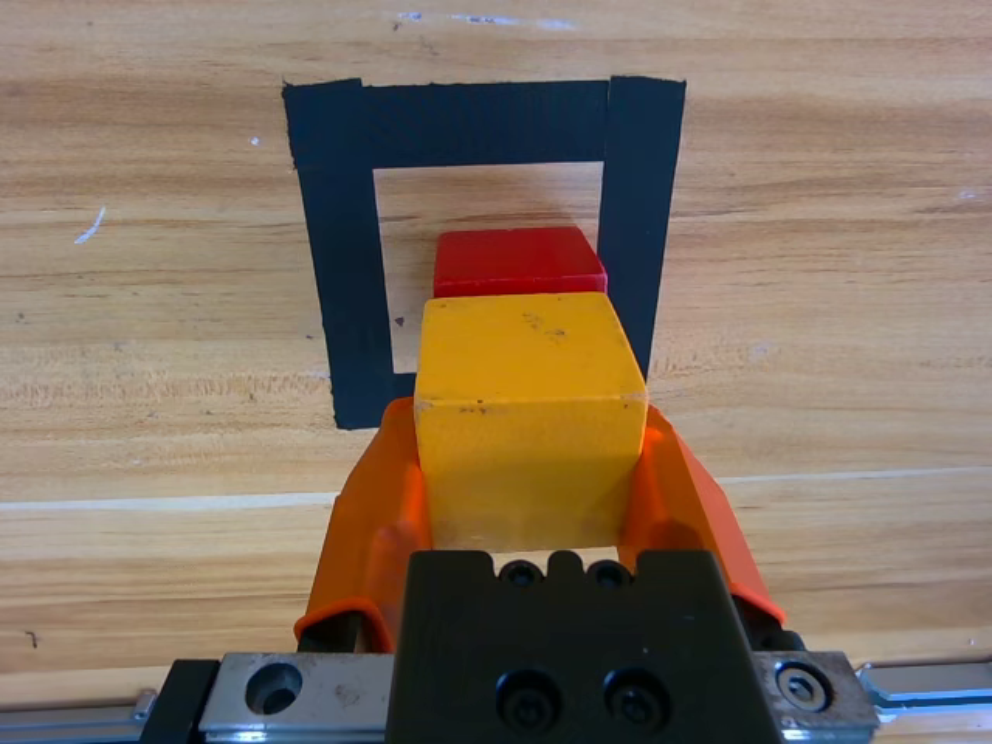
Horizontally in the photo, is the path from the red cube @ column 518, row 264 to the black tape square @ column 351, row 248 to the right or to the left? left
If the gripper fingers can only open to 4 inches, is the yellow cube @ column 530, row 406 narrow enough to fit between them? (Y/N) Y.
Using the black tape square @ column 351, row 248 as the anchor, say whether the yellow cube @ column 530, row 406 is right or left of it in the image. right
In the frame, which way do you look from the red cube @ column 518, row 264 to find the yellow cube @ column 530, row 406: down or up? down
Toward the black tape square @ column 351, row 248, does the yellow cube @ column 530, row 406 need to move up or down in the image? up
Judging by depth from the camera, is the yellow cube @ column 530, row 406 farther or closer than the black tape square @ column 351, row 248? closer
